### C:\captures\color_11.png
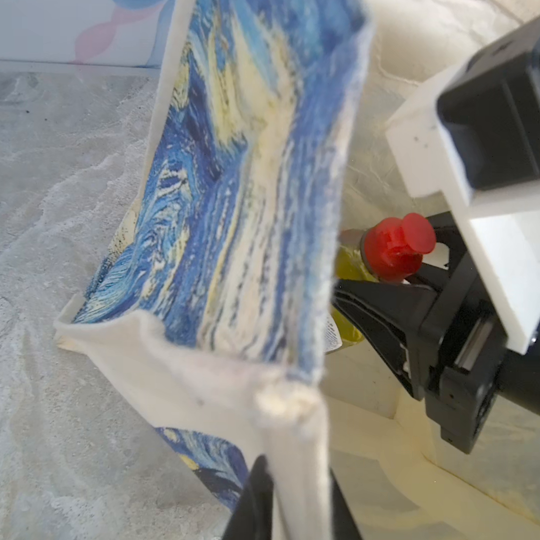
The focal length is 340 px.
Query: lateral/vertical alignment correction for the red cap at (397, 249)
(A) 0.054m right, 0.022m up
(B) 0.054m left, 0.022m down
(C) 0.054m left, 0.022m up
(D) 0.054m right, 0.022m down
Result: A
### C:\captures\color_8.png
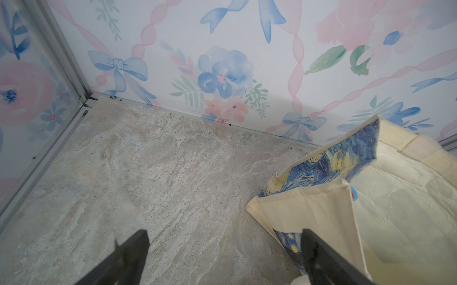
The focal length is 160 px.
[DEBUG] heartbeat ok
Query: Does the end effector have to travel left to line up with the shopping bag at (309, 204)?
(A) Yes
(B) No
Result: B
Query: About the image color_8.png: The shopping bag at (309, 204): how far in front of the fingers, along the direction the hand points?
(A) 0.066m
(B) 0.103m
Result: B
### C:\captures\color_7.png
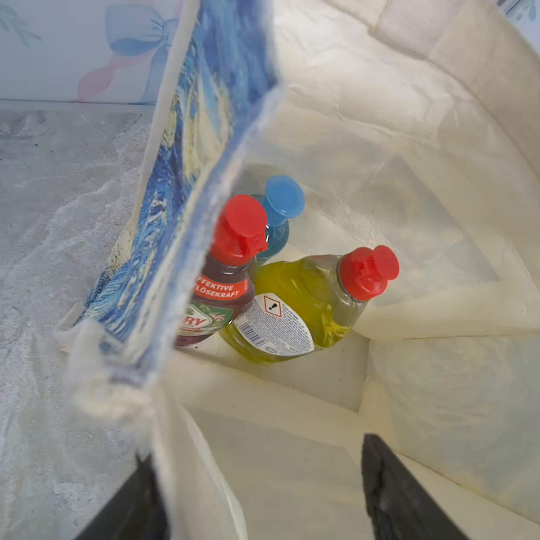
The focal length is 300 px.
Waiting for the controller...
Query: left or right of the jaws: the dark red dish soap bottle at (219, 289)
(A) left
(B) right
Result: A
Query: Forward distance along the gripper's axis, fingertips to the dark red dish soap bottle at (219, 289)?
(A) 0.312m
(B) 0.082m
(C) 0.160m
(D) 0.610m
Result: B
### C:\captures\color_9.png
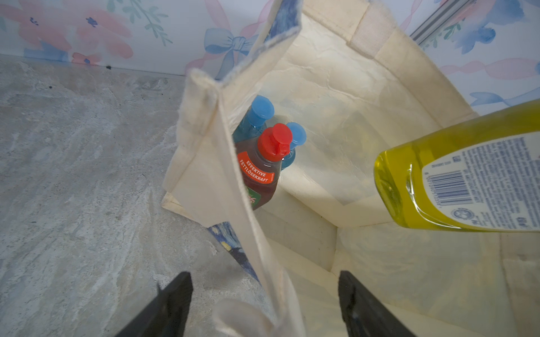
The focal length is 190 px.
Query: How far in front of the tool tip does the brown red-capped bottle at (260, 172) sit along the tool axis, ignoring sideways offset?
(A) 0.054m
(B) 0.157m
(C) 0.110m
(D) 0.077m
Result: C
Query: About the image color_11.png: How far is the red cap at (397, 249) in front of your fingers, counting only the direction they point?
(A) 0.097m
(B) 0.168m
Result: A
